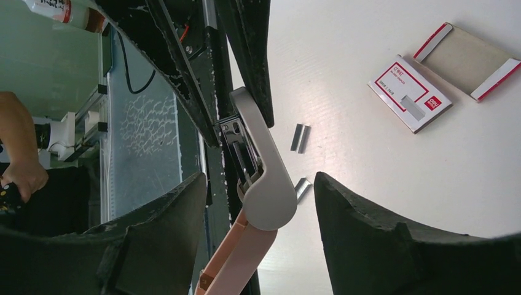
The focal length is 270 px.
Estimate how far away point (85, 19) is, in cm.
86.0
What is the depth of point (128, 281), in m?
0.062
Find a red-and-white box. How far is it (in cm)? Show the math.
Pixel: (416, 101)
Edges: (385, 68), (433, 119)
Span in pixels = sqrt((433 - 385)^2 + (119 - 68)^2) = 70 px
Actual span: about 6.6 cm
Distance from the camera = focal length * actual span / span in pixels = 270 * 6.6 / 70 = 25.5 cm
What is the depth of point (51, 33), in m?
1.315
